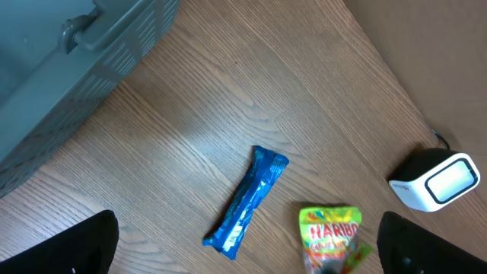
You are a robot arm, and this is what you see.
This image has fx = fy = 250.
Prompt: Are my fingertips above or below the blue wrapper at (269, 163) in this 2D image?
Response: below

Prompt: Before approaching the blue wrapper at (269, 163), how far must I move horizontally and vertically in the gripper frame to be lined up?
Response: right 4.1 centimeters; down 14.6 centimeters

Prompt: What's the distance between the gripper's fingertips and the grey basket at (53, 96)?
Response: 15.5 centimeters

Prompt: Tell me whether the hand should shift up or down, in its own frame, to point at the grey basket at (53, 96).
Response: up

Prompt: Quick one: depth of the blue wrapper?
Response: 40.9 centimeters

